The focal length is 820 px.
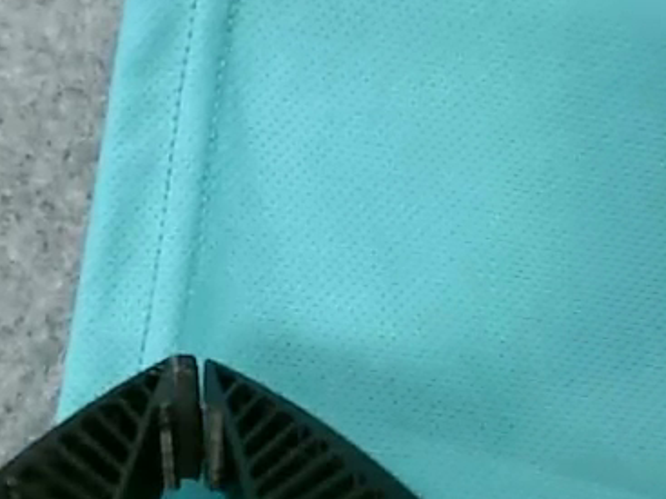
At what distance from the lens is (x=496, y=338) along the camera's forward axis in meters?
0.147

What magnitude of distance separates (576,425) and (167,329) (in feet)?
0.235

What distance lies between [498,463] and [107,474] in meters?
0.072

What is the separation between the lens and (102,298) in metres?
0.139

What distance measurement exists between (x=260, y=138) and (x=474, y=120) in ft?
0.124

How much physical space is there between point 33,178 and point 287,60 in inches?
1.99

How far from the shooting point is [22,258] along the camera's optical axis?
0.472 ft

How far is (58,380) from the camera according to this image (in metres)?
0.144

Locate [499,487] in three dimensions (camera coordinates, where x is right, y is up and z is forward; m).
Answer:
(0.028, -0.040, 0.146)

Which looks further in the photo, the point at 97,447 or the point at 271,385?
the point at 271,385

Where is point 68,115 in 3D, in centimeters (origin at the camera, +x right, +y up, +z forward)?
(-4.8, 2.5, 14.6)

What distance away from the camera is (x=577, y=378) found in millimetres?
148

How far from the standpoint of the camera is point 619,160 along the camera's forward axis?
0.497 ft

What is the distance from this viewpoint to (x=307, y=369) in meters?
0.142

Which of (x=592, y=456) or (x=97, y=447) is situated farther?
(x=592, y=456)

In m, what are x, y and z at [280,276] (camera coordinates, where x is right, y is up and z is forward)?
(-0.009, -0.005, 0.142)

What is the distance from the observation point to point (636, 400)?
0.490 feet

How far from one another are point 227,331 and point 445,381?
0.038m

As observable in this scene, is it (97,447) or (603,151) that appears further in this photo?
(603,151)

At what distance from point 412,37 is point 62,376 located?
8.7 cm

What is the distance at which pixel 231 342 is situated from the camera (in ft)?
0.461
